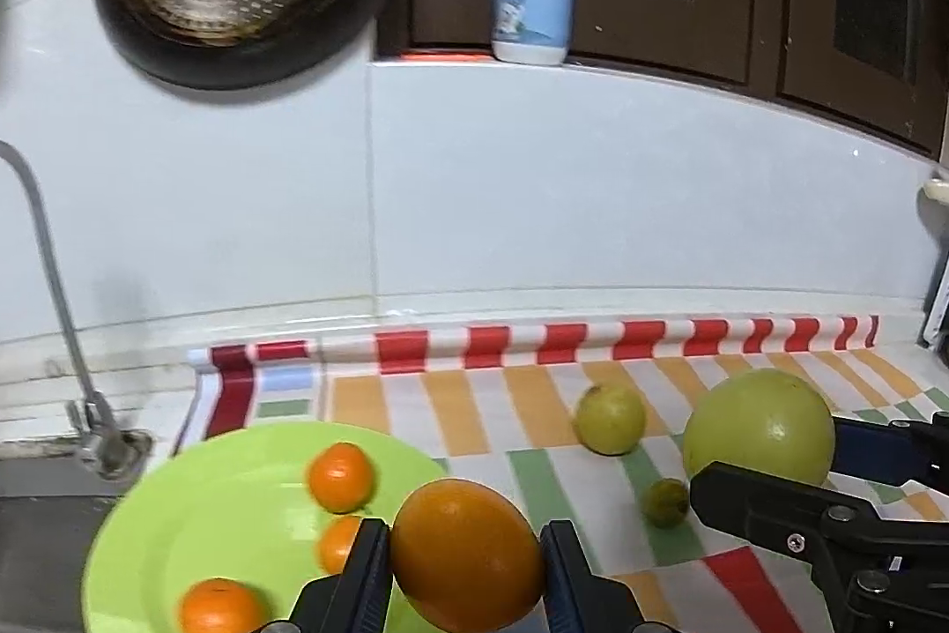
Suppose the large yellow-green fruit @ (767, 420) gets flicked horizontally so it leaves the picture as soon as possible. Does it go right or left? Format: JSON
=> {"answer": "right"}
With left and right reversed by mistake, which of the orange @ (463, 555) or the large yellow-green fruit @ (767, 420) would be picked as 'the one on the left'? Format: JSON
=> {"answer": "the large yellow-green fruit"}
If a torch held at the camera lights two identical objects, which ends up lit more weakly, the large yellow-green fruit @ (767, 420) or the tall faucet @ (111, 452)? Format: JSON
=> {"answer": "the tall faucet"}
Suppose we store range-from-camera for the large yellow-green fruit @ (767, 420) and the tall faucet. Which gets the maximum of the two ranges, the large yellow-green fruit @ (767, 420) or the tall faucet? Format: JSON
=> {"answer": "the tall faucet"}
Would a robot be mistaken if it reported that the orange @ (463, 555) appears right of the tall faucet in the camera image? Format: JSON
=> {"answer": "no"}
